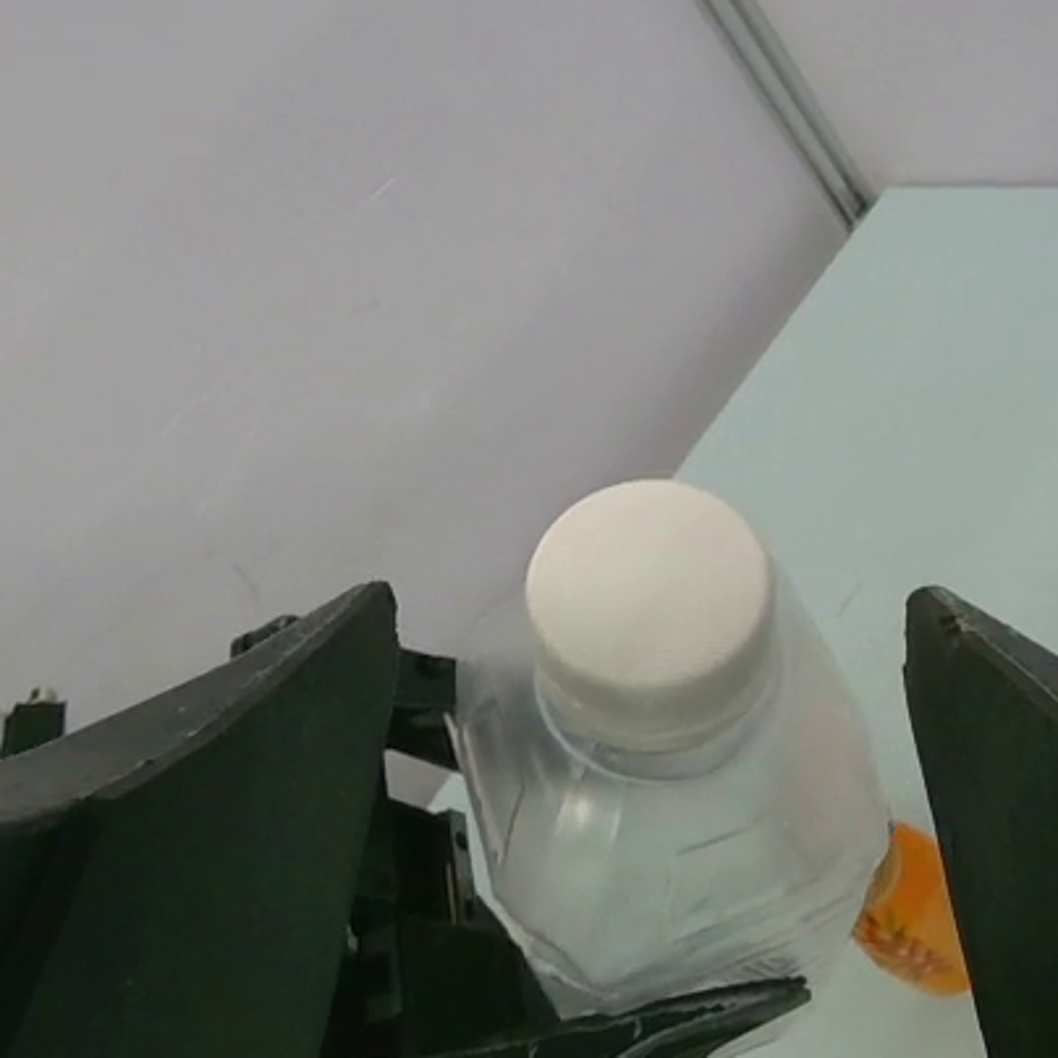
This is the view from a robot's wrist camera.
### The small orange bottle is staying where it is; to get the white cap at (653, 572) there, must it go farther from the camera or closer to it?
farther

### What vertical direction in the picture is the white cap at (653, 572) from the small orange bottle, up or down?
up

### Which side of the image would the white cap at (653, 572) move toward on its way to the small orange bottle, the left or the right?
right

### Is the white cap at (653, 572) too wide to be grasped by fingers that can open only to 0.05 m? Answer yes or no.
No.

